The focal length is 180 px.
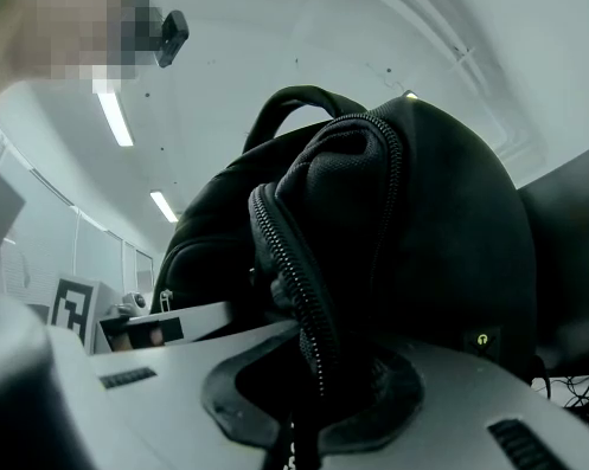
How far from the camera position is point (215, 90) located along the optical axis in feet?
5.71

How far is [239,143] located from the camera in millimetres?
2653

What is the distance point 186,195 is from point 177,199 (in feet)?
0.95

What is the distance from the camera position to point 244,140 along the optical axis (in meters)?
2.60

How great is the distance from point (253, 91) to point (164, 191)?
292.2cm

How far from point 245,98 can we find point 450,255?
103.02 inches

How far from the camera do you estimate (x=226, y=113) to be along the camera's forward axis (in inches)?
82.09

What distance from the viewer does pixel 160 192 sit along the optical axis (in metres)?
2.37

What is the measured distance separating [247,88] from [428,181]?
2.50 m

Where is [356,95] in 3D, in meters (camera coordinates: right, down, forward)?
(0.759, -1.881, 1.939)

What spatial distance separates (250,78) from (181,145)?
4.962 feet

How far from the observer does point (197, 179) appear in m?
3.29

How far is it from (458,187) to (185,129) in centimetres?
308.1

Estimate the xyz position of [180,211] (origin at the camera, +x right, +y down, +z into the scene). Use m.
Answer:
(-2.896, -0.597, 4.252)

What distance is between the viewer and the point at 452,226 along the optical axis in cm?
8.4

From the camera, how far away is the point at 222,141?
2.55 meters

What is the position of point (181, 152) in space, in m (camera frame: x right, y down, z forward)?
(-1.864, -1.334, 2.602)

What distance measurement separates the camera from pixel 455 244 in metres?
0.08
